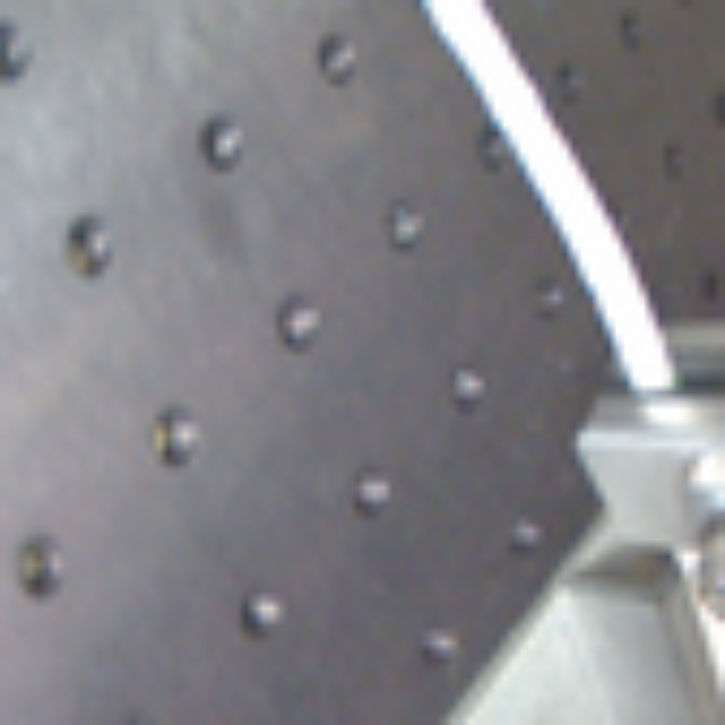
Looking at pixel 30,254 and pixel 323,151, the camera sits closer to pixel 30,254.
From where the picture was taken, pixel 694,315 is about 194 mm away.
From the camera's viewpoint, the farther of pixel 625,64 and pixel 194,634 is pixel 625,64.
